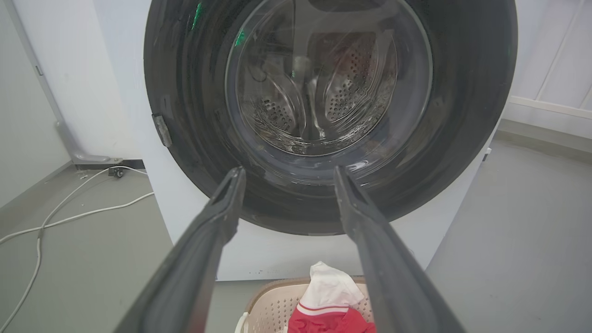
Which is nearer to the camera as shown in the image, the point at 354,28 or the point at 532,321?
the point at 354,28

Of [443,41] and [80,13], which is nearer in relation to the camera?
[443,41]

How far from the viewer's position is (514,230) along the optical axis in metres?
0.759

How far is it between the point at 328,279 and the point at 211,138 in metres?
0.342

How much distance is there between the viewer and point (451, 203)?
0.471 meters

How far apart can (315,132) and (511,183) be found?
1097 mm

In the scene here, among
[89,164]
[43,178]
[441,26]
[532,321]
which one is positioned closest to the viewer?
[441,26]

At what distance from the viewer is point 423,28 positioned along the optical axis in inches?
11.71

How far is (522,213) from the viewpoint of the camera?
0.828 m

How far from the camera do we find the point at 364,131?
43.6 cm

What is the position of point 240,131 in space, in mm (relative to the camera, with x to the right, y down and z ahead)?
(-91, -49, 385)

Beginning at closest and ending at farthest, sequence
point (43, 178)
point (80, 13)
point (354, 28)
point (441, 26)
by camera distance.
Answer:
point (441, 26), point (354, 28), point (80, 13), point (43, 178)

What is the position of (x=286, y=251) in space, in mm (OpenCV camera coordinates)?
(-17, 206, 520)

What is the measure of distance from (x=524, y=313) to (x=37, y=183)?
1.641 m

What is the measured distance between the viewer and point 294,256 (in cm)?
53.0

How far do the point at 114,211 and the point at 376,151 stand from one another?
0.941m

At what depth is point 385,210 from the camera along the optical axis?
0.405 m

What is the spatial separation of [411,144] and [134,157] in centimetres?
114.0

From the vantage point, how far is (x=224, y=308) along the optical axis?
542mm

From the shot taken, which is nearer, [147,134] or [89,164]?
[147,134]

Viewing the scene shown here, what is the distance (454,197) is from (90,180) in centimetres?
135.4

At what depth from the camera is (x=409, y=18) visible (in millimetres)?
309

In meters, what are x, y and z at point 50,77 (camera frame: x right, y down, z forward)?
(-0.956, -0.327, 0.849)
